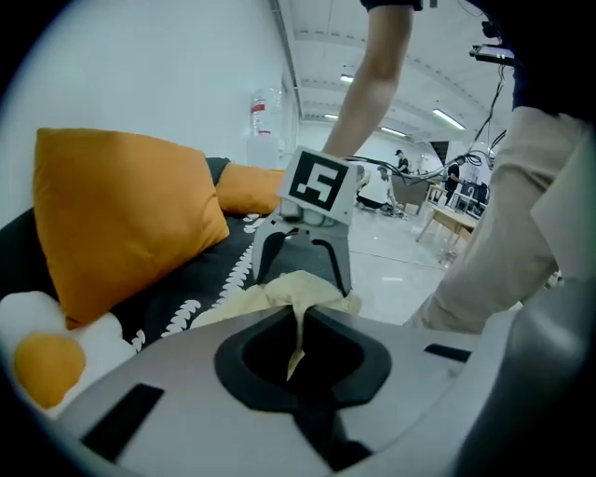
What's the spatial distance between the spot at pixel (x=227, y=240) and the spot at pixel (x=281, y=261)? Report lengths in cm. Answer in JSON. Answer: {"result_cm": 21.3}
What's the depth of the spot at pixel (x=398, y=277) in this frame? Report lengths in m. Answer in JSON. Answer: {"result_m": 0.917}
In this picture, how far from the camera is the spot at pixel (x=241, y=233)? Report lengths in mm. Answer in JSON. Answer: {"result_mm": 497}
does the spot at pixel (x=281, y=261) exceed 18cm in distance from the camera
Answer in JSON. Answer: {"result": true}
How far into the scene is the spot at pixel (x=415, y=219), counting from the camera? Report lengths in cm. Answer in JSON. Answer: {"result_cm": 218.3}
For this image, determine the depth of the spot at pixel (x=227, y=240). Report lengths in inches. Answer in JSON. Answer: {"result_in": 17.8}
